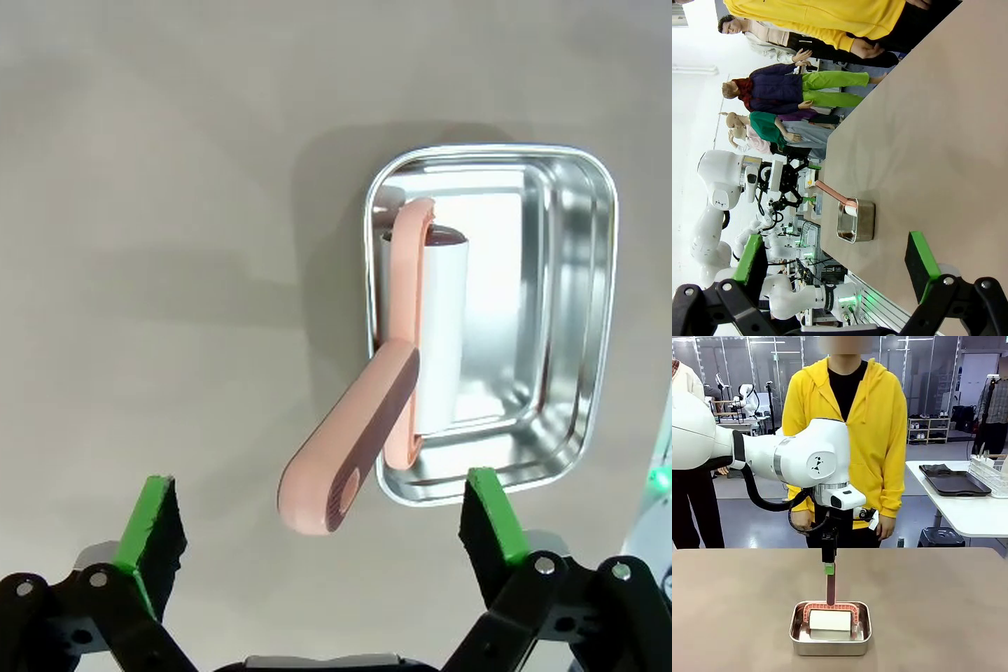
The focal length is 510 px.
Which object lies further away from the lens, the salmon-pink handle @ x=351, y=454 or the roller @ x=444, y=329?
(A) the roller
(B) the salmon-pink handle
=> (A)
Would you say point x=397, y=231 or point x=192, y=388 is farther from the camera?
(A) point x=397, y=231
(B) point x=192, y=388
=> (B)
is point x=441, y=557 behind point x=304, y=415 depth-wise
(A) Yes
(B) No
=> (A)
what is distance of point x=629, y=525 to the camera
(A) 38 cm
(B) 75 cm
=> (A)
From the salmon-pink handle @ x=351, y=454, how far is the roller @ x=444, y=329?
(A) 11 cm
(B) 6 cm
=> (A)
